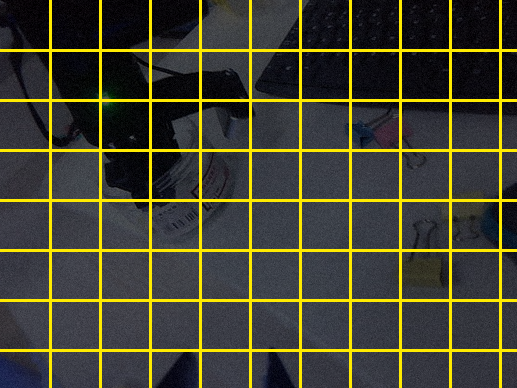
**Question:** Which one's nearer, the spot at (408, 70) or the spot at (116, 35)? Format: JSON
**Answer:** {"estimate": "spot at (116, 35)"}

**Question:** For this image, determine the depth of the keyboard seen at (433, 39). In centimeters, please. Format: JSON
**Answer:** {"estimate_cm": 34.6}

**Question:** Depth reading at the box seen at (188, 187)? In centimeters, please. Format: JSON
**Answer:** {"estimate_cm": 34.2}

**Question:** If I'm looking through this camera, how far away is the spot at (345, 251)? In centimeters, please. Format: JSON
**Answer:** {"estimate_cm": 29.0}

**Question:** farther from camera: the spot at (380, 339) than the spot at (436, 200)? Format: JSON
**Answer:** {"estimate": false}

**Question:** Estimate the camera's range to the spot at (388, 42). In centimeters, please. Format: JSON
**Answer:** {"estimate_cm": 37.3}

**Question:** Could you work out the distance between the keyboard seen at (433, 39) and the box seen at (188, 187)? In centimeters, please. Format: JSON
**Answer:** {"estimate_cm": 23.7}

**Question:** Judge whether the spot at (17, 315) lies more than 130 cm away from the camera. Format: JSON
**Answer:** {"estimate": false}

